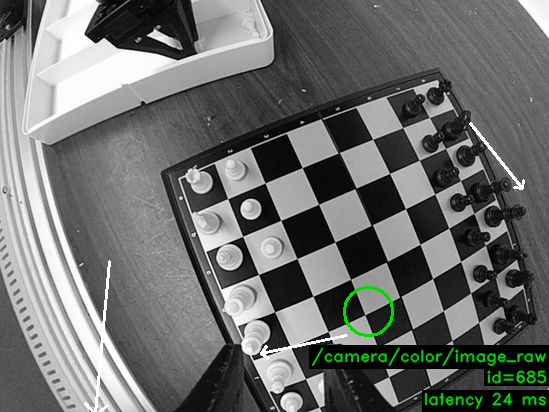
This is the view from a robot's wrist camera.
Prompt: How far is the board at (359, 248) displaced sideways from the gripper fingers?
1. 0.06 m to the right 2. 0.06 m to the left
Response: 1.

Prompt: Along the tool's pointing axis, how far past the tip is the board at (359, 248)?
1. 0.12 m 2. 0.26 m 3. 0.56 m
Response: 1.

